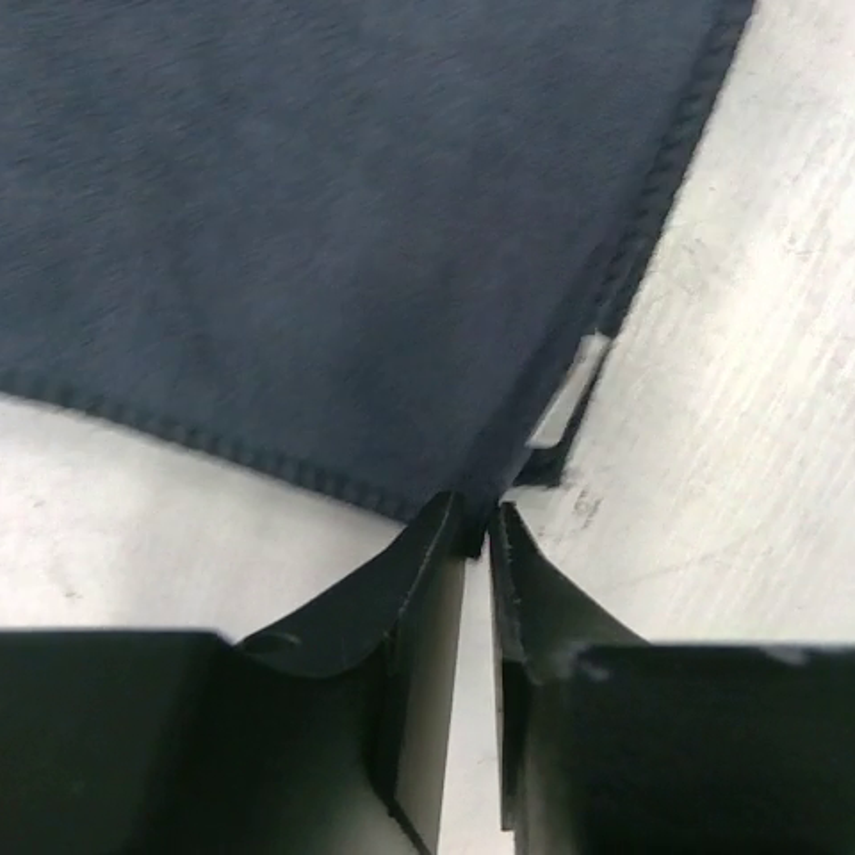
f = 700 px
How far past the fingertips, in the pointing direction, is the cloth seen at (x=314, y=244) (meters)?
roughly 0.038 m

